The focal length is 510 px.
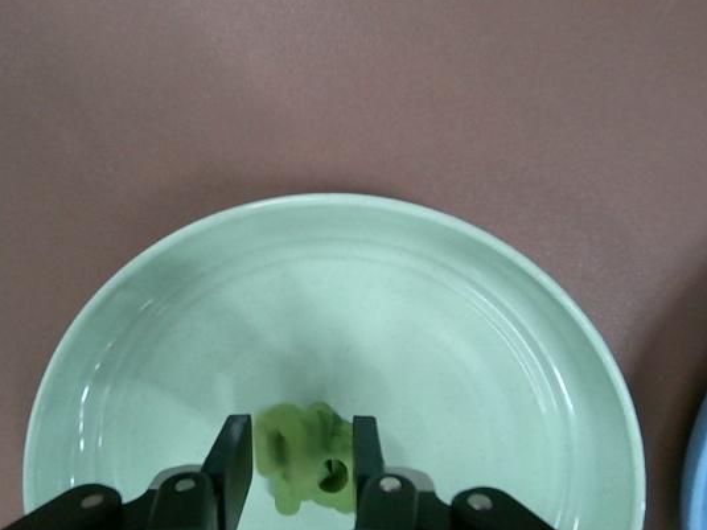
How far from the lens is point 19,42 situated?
168 mm

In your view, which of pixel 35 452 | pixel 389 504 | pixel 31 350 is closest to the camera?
pixel 389 504

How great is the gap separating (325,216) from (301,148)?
33 mm

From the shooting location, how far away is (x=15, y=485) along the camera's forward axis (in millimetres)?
187

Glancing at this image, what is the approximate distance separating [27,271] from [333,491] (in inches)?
5.19

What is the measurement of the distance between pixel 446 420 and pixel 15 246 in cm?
16.5

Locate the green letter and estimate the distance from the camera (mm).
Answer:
(308, 455), 162 mm

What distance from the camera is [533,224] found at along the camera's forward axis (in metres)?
0.178

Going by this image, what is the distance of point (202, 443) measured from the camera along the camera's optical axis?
181mm

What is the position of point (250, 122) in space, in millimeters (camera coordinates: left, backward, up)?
(35, -172, 48)

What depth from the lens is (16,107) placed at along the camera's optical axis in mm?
170

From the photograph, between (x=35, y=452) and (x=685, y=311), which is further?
(x=685, y=311)

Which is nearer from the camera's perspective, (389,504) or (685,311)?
(389,504)

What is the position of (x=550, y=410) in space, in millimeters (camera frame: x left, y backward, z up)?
(-68, -178, -50)

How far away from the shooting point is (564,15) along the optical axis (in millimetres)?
170

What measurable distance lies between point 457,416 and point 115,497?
0.375 ft

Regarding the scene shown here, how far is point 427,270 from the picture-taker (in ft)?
0.562

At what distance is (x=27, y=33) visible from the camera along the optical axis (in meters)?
0.168
